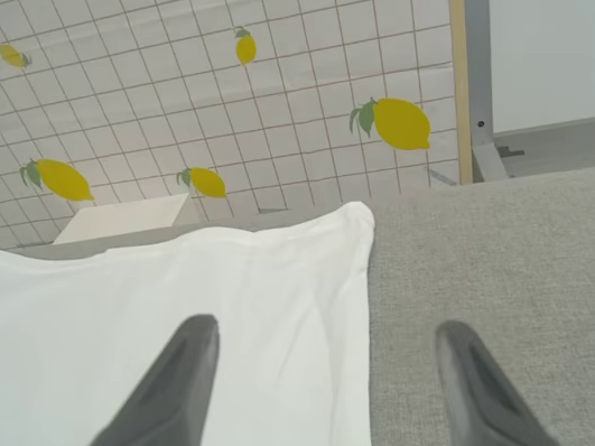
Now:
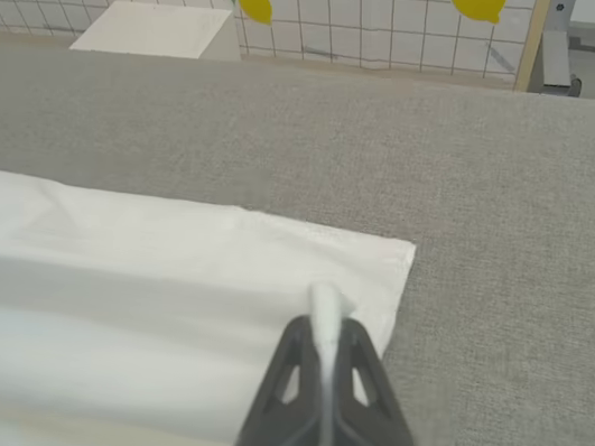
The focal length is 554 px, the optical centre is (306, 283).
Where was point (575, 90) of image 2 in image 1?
hidden
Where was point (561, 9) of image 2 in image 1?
[483, 125]
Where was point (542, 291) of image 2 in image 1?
[544, 350]
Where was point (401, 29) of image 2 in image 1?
[345, 173]
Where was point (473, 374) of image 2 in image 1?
out of view
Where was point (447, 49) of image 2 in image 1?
[391, 180]
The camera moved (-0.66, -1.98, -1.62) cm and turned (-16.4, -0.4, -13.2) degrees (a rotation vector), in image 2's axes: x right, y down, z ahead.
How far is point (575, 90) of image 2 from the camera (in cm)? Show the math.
Same point in image 1: hidden, so can't triangulate
Estimated depth ≈ 85.5 cm
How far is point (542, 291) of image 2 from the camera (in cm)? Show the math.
Same point in image 1: (544, 350)
Lens distortion: small
Without the rotation = (544, 350) rotated by (16.4, 0.4, 13.2) degrees = (544, 245)
Shift in y = 245 - 291 = -46 px
Pixels from centre = 245 - 283 = -38 px
Depth = (focal length · move down - pixels from centre · move ahead) / shift = (554 · (-1.98) - (-38) · (-1.62)) / (-46) = (-1096.92 - 61.56) / (-46) = -1158.48 / (-46) = 25.2 cm
